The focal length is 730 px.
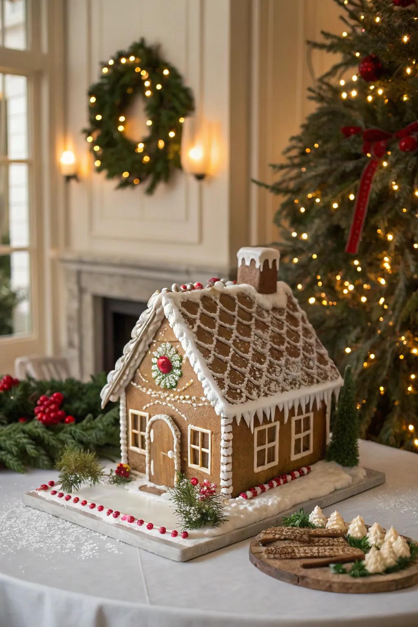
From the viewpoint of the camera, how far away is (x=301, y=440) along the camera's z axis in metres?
2.36

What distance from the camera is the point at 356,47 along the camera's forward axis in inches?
125

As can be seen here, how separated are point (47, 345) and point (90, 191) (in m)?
1.31

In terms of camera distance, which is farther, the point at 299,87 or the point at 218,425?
the point at 299,87

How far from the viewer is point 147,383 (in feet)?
7.38

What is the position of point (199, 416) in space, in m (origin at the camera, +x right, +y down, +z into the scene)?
(-0.03, 0.30, 2.11)

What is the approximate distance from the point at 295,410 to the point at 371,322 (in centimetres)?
119

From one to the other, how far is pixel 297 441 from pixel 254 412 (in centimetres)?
33

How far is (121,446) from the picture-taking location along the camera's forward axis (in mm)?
2361

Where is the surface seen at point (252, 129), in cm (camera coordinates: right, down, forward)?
(26, -111, 441)

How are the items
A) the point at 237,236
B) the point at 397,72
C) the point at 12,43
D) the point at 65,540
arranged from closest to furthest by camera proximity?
the point at 65,540 → the point at 397,72 → the point at 237,236 → the point at 12,43

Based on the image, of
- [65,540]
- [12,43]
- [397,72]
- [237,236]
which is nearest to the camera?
[65,540]

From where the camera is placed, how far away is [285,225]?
459 cm

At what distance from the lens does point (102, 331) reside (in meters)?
5.59

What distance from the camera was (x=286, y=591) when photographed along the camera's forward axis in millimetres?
1666

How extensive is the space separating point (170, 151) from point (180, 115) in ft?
0.77

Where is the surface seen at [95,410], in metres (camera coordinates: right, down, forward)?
(-0.43, 0.37, 2.77)

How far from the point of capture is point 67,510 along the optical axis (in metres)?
2.08

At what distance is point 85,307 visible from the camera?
557 centimetres

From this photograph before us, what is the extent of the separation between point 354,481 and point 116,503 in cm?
76

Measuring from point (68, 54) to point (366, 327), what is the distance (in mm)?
3435

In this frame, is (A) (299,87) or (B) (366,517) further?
(A) (299,87)

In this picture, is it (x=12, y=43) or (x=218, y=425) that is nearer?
(x=218, y=425)
